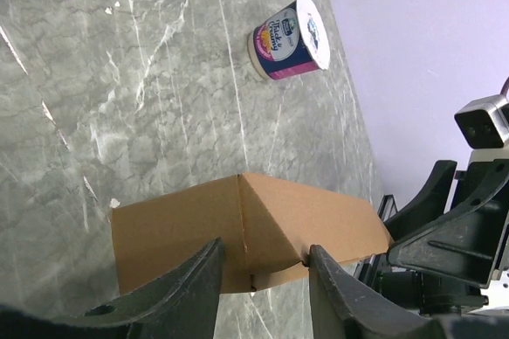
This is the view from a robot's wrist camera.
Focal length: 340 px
Input: Relative to the gripper, is the lid on the left?
A) No
B) Yes
Output: A
Input: Relative to the gripper, is the yogurt cup on the left?
A) Yes
B) No
Output: B
Input: How far in the gripper's pointing direction does the yogurt cup lie beyond the fingertips?
A) 10 inches
B) 18 inches
C) 33 inches
Output: A
Input: For this image, determine the depth of the lid.
A) 4 inches
B) 13 inches
C) 7 inches
D) 2 inches
Output: B
Input: am I lined up on the box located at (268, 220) to within 1 inch
A) Yes
B) No
Output: A
